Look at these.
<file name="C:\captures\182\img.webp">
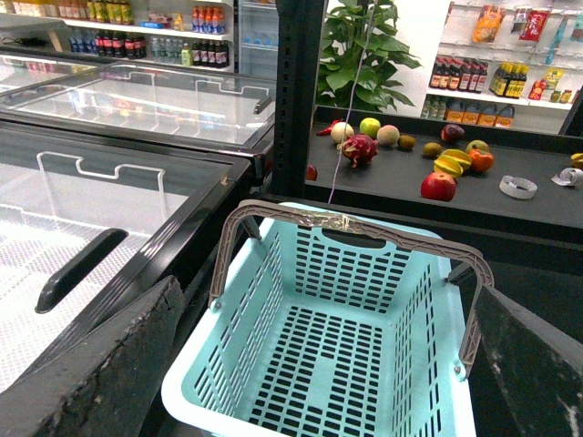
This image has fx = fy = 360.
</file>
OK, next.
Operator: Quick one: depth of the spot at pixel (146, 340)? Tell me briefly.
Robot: 3.2 inches from the camera.
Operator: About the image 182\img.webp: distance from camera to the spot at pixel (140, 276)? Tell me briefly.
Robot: 20.2 inches.
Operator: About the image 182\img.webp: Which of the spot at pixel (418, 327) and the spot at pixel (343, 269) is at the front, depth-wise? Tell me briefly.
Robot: Going with the spot at pixel (418, 327).
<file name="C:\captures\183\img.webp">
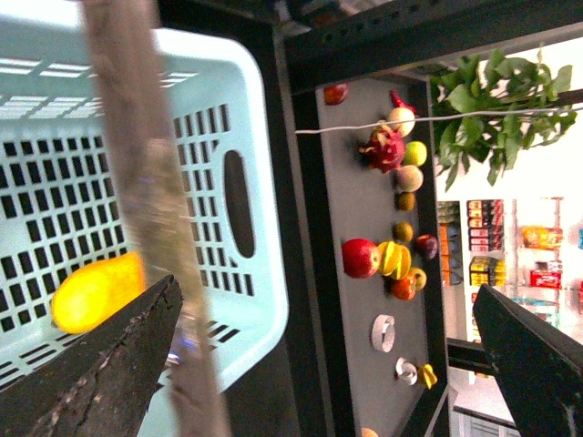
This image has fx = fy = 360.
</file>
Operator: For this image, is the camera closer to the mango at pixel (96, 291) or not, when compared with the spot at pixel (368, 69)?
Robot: yes
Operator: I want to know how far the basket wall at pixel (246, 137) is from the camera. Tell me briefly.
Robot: About 13.5 inches.
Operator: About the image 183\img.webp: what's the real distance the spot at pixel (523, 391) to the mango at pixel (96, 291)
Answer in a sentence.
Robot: The distance is about 14.9 inches.
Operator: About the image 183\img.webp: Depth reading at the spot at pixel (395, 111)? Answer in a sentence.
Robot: Its depth is about 42.2 inches.
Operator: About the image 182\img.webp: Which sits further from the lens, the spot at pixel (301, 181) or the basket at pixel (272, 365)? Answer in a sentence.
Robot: The spot at pixel (301, 181) is more distant.
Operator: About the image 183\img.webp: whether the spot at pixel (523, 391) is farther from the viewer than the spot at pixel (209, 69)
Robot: no
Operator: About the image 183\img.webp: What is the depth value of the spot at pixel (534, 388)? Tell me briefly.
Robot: Close to 3.0 inches.
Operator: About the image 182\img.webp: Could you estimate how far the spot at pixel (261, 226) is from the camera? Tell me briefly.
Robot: About 22.9 inches.
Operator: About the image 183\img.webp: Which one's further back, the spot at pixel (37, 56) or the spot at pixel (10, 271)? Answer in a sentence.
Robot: That would be the spot at pixel (10, 271).
